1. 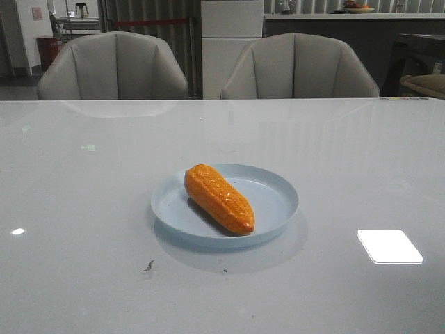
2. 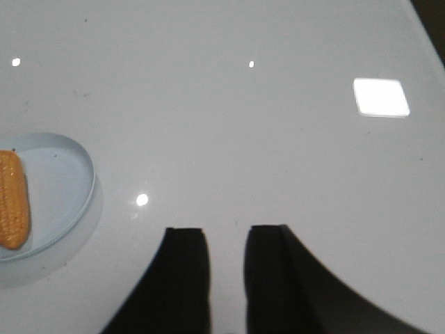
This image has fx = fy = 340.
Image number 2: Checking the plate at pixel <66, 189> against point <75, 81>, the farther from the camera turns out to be point <75, 81>.
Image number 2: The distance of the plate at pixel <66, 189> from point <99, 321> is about 0.18 meters.
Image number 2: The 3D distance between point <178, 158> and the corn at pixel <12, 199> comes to 0.20 meters.
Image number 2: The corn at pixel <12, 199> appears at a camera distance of 0.40 meters.
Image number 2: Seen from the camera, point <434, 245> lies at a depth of 0.41 meters.
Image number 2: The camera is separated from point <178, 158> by 0.48 meters.
